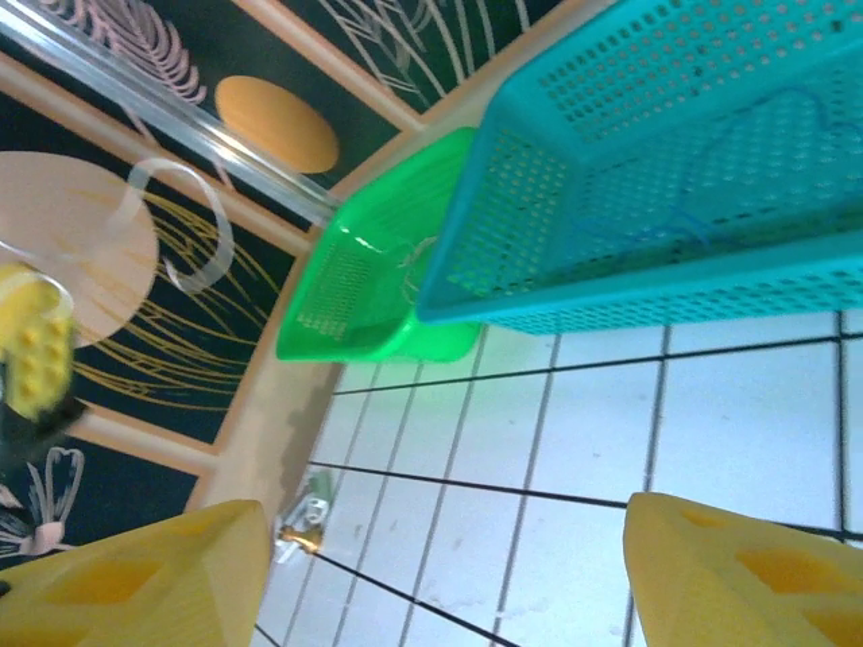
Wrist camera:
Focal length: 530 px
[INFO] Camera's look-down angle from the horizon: 28°
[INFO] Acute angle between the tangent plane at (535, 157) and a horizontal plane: 79°
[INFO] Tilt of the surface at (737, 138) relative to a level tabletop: 2°
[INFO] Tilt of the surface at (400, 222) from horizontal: 73°
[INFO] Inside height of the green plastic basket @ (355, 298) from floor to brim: 9cm
